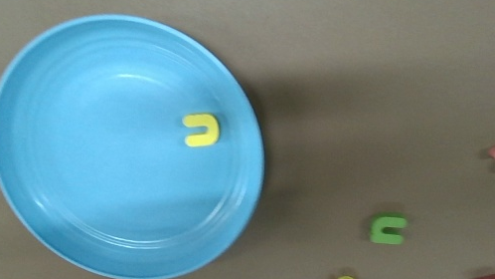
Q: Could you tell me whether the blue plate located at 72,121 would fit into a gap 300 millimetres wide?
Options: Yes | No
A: Yes
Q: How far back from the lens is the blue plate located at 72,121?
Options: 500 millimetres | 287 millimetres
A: 287 millimetres
